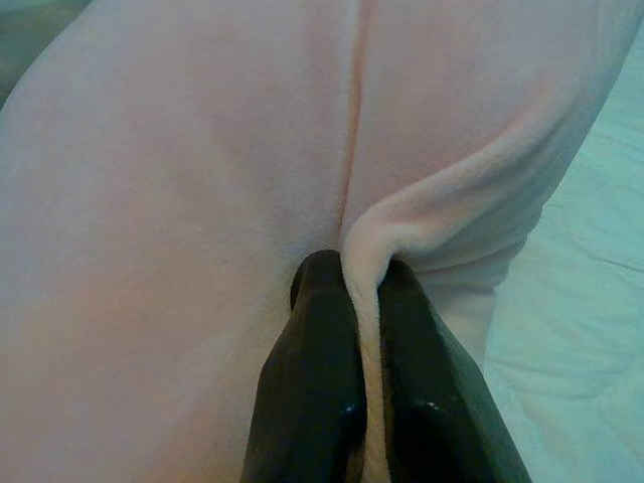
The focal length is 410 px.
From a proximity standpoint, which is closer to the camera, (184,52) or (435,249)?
(435,249)

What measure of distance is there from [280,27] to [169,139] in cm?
3.8

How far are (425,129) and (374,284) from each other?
36 mm

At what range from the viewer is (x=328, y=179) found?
95 millimetres

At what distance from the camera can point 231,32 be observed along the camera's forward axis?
0.099 meters

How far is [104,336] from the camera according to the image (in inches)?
3.65

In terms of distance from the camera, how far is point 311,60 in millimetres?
94

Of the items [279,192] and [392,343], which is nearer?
[392,343]

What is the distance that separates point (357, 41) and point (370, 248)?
0.162ft

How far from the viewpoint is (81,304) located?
0.095 m

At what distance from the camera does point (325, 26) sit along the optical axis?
0.307ft

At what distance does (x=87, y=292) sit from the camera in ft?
0.313

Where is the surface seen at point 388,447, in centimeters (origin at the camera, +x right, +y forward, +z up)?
(1.0, 6.1, -3.2)

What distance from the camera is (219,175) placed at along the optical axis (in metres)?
0.098

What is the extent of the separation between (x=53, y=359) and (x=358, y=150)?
8.3 centimetres

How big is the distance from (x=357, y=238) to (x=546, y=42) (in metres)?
0.057

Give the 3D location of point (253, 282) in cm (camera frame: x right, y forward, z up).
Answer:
(-1.6, 9.7, -1.1)

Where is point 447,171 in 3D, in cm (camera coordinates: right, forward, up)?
(2.4, 7.6, 1.2)

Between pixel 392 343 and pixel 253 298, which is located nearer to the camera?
pixel 392 343

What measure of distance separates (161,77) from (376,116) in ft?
0.182

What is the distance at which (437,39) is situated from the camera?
8.5cm
